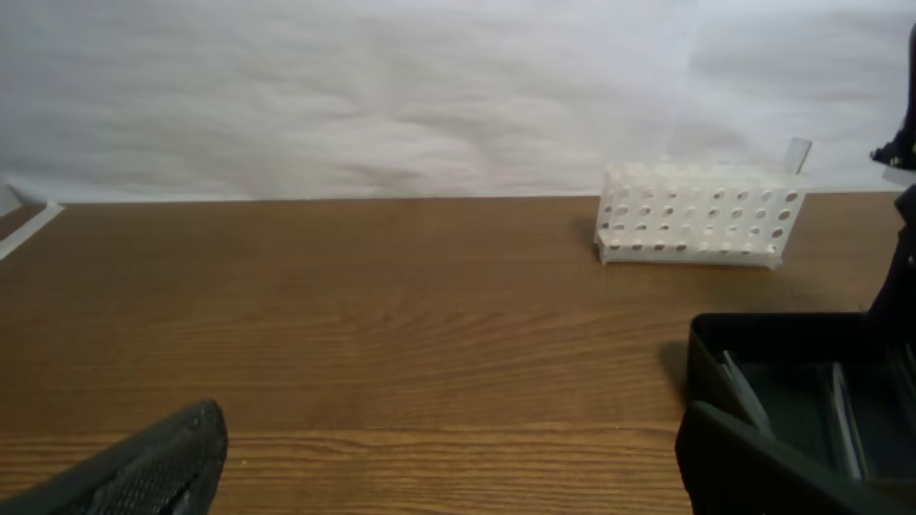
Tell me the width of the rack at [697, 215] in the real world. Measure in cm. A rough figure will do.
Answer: 10 centimetres
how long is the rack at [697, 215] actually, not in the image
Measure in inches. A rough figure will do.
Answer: 7 inches
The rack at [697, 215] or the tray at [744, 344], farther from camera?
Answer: the rack
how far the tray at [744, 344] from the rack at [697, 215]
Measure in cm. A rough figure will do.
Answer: 15 centimetres
